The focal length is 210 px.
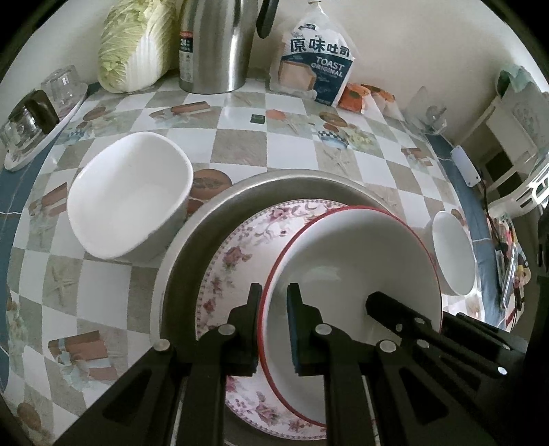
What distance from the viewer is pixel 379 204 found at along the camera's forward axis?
0.579 ft

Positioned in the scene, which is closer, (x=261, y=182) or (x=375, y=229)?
(x=375, y=229)

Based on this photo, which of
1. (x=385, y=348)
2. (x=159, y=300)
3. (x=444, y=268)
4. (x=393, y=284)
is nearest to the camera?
(x=385, y=348)

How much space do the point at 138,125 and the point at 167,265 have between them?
0.819ft

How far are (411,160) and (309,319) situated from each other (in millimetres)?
392

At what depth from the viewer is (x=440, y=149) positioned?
0.399 m

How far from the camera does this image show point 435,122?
0.327 metres

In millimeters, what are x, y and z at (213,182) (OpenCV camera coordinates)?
(-65, -58, 216)

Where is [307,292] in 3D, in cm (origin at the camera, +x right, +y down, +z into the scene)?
(2.3, 3.9, 14.0)

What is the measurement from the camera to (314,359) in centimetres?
6.8

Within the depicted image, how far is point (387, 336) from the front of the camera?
0.403 ft

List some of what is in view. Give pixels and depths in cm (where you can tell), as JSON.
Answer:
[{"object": "wide grey metal pan", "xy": [191, 240], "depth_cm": 12.6}, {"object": "cabbage", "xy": [133, 44]}, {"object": "floral plate", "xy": [236, 261], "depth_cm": 14.2}, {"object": "steel flask", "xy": [215, 44]}, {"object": "white square bowl", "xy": [130, 191], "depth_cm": 18.9}, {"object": "checkered tablecloth", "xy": [239, 141], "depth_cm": 24.5}]

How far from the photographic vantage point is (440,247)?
23.8 centimetres

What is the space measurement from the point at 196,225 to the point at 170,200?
9.1 centimetres

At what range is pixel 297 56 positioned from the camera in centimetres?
24.1

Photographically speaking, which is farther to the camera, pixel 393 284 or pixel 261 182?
pixel 261 182

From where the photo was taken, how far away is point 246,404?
0.098 m

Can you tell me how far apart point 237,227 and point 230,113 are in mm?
221
